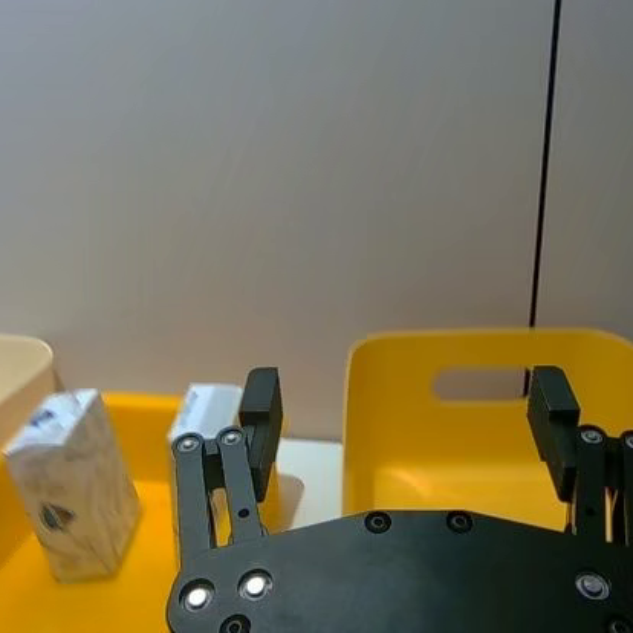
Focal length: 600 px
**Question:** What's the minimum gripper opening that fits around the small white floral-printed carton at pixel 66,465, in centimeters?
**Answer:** 6.5 cm

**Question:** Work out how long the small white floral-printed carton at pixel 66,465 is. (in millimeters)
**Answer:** 113 mm

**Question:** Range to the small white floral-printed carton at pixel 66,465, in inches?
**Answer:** 13.3 in

